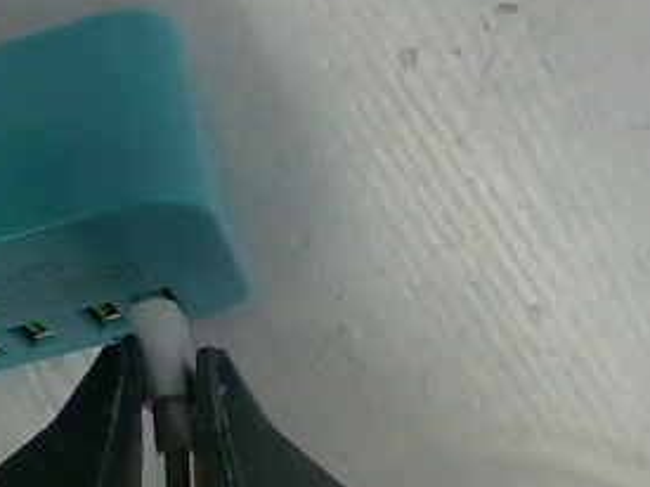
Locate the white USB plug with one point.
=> column 161, row 343
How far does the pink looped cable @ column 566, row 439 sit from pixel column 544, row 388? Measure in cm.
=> I can't spot any pink looped cable.
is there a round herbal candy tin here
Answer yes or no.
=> no
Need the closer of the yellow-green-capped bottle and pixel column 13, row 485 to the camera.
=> I'd need a view that shows the yellow-green-capped bottle, and this one doesn't.
